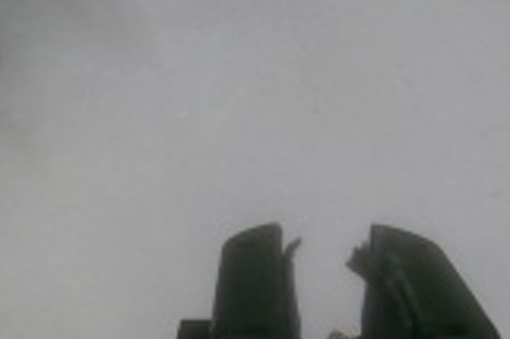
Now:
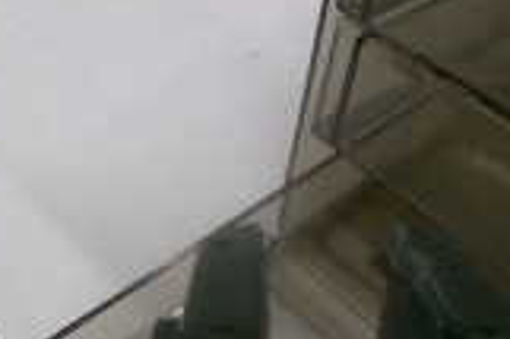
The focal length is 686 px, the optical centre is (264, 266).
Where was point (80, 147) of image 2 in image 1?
out of view
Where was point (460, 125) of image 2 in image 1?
out of view
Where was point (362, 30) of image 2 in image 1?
out of view
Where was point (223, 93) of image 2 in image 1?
out of view
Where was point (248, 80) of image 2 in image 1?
out of view
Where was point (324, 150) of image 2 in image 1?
out of view
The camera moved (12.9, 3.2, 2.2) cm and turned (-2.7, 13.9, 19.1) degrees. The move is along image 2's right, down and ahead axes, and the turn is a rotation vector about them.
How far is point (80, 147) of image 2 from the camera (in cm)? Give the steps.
Same point in image 1: out of view, so can't triangulate
Depth ~ 20.0 cm
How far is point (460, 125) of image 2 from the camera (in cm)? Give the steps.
Same point in image 1: out of view, so can't triangulate
Depth ~ 12.8 cm
